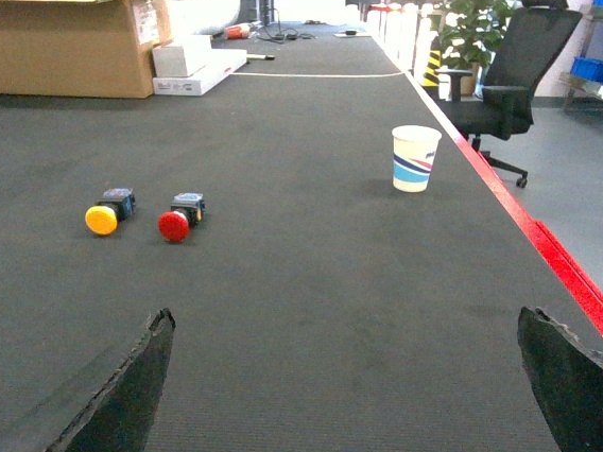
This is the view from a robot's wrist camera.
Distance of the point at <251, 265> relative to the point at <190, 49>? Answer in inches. 36.9 in.
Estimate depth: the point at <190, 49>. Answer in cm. 121.6 cm.
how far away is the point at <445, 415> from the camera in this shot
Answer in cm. 33.2 cm.
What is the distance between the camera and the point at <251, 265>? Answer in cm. 50.3 cm.
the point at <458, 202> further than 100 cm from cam Nope.
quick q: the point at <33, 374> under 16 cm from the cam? Nope.
